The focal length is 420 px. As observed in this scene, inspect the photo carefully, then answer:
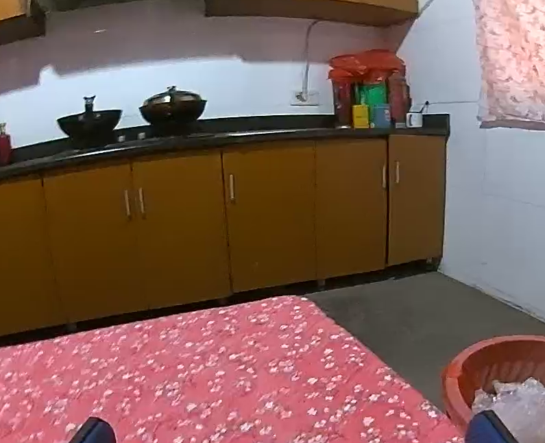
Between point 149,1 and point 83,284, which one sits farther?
point 149,1

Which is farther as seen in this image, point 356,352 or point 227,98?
point 227,98

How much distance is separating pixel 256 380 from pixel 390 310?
1.45 metres

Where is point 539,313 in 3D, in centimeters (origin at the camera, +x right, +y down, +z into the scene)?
(116.9, 35.9, 155.3)

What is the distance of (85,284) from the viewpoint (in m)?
1.67

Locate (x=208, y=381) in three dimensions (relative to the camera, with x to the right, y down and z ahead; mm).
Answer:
(-74, 176, 445)

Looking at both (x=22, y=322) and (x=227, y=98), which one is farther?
(x=227, y=98)

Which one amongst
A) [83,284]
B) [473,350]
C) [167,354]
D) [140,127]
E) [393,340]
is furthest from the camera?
[140,127]

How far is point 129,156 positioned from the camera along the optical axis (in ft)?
5.42

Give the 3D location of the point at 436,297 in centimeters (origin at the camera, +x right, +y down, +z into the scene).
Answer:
(78.3, 34.4, 189.3)

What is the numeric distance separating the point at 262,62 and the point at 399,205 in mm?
1106

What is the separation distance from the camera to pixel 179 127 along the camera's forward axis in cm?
195.9

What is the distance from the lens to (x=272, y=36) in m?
2.30

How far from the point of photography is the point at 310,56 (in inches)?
94.06

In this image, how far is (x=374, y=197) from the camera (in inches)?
79.58

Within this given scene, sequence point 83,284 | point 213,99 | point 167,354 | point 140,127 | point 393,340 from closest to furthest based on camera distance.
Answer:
point 167,354 < point 393,340 < point 83,284 < point 140,127 < point 213,99

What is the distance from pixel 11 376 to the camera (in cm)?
45.5

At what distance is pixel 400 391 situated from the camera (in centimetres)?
39.4

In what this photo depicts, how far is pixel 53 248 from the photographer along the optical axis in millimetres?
1606

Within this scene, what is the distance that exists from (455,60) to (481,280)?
113.9 cm

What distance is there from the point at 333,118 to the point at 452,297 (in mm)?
1239

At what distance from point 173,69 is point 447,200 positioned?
162.6 centimetres

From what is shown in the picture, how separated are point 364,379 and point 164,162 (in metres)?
1.45
